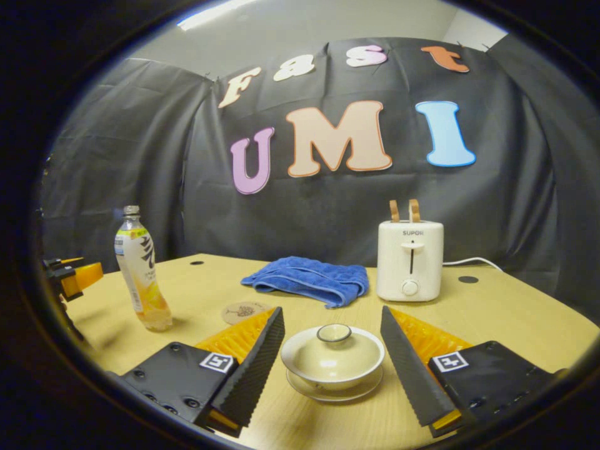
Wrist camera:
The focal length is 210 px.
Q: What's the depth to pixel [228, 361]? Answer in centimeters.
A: 6.6
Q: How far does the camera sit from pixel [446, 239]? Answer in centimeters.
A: 51.7
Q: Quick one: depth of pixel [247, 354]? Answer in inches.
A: 3.1
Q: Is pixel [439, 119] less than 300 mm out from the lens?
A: No
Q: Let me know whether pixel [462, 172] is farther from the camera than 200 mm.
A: Yes
